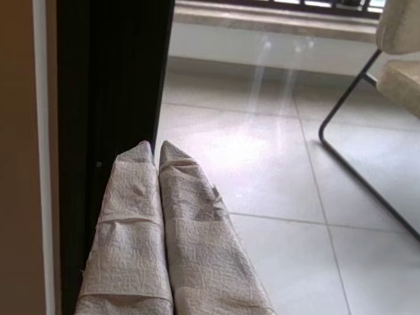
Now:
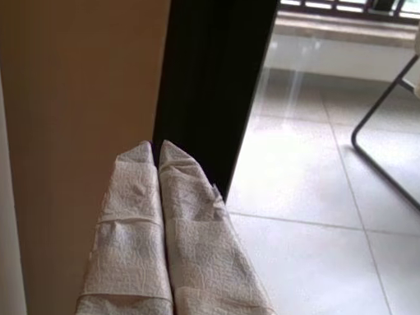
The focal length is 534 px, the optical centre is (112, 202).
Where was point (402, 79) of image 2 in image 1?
[366, 73]
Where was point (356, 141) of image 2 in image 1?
[323, 136]
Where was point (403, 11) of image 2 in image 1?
[371, 6]
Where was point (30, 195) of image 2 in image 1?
out of view
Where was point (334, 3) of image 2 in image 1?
out of view
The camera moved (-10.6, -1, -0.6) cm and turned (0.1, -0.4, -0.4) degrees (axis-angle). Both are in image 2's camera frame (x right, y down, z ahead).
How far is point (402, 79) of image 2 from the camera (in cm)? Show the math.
Same point in image 1: (366, 73)
Lens distortion: small
Corrected for the turn = (366, 73) rotated by (-0.1, 0.4, 0.4) degrees = (371, 75)
Parallax in x = 371 − 402 = -31 px
Pixels from centre = 371 − 112 = 259 px
Depth = (focal length × move right − pixels from centre × move ahead) ÷ parallax = (534 × (-10.6) − 259 × (-0.6)) ÷ (-31) = (-5660.4 − (-155.4)) ÷ (-31) = -5505 ÷ (-31) = 177.6 cm
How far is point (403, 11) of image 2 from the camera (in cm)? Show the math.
Same point in image 1: (371, 6)
Lens distortion: too large to triangulate
Estimated depth ≈ 205.7 cm
